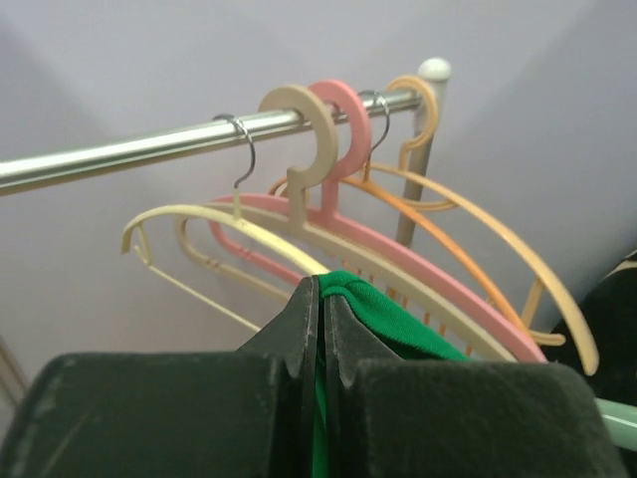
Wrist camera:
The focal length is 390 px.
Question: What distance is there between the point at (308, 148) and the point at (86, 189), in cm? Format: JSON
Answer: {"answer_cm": 30.9}

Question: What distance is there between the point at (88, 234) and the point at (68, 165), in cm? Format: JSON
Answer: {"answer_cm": 39.8}

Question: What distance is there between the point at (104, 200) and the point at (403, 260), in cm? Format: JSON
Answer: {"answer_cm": 44.0}

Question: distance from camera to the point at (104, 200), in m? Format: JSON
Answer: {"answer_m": 0.538}

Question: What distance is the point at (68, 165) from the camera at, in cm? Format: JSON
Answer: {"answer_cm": 21.7}

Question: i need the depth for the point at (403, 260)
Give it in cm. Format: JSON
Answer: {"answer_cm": 31.0}

